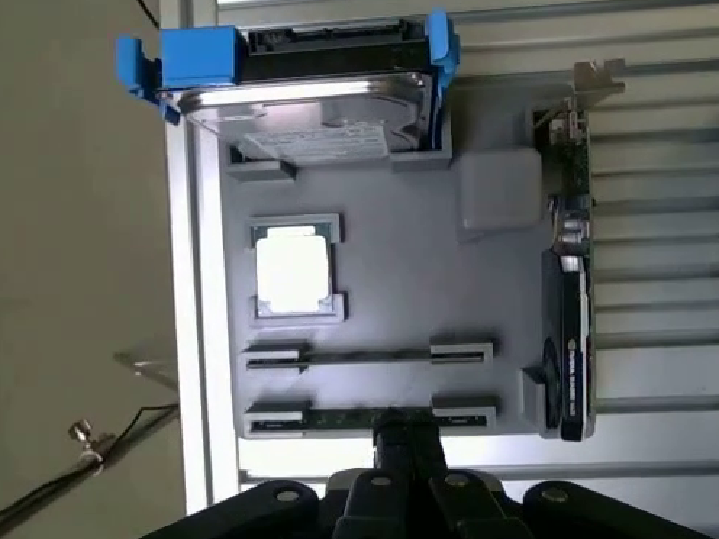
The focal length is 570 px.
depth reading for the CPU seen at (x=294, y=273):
33.3 cm.
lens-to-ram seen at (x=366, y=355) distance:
34.0 cm.
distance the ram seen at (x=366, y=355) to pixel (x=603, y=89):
19.4 cm.
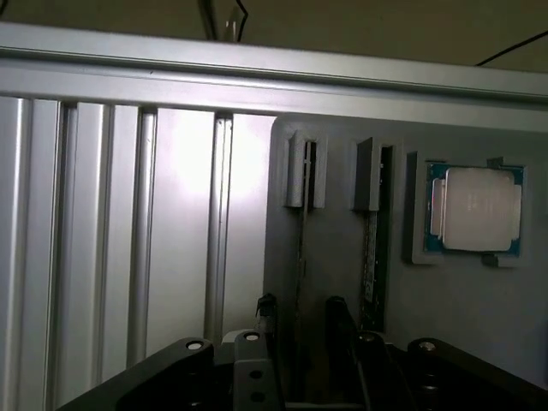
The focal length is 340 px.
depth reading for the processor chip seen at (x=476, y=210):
16.8 cm.
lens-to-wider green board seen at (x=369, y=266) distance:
16.7 cm.
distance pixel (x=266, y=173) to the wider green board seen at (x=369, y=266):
7.1 cm.
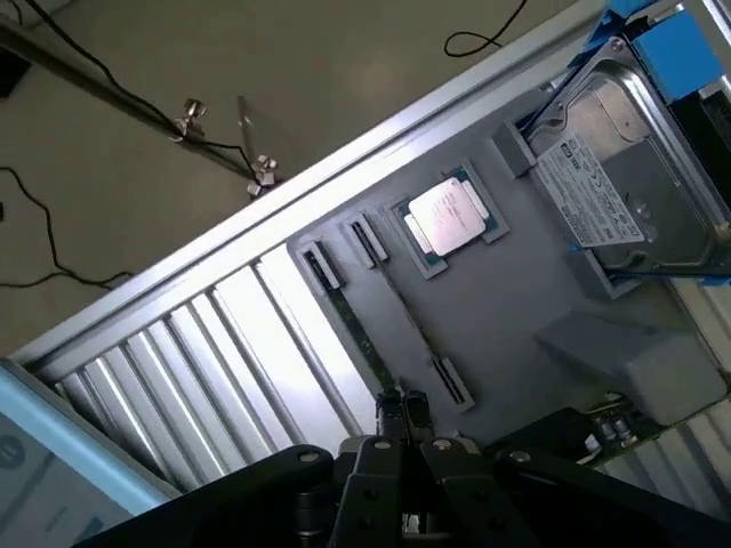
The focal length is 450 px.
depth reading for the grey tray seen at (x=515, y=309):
30.3 cm.
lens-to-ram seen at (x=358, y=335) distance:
30.8 cm.
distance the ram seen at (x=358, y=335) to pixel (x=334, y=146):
94.0 cm.
